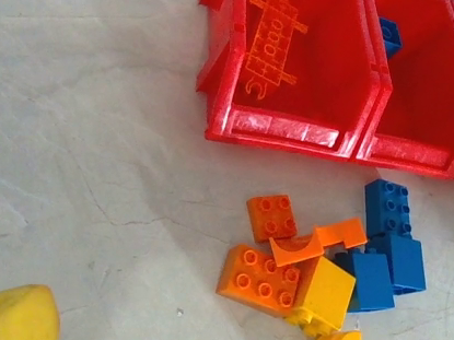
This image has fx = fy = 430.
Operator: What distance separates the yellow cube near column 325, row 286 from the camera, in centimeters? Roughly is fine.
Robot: About 28 centimeters.
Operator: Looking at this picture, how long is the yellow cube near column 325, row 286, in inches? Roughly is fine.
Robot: About 2 inches.
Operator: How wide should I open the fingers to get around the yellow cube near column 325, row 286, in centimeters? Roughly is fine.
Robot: About 4 centimeters.
